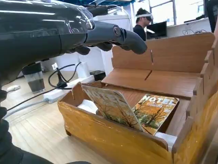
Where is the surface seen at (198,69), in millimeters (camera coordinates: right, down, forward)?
(133, -18, 217)

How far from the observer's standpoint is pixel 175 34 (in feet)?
7.393

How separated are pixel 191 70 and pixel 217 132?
0.313 feet

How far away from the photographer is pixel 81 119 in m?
0.203

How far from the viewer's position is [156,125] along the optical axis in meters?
0.168

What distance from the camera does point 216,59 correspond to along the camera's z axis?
17.9cm

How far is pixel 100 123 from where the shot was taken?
0.171m

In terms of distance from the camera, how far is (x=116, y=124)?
0.151 m

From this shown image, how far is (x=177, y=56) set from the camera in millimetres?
233

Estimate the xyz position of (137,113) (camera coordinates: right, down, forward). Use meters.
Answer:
(0.039, 0.042, 0.199)

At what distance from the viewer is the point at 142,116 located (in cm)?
18.9

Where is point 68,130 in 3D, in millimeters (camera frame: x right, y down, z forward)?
(-72, 87, 260)

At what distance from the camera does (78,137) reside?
242mm
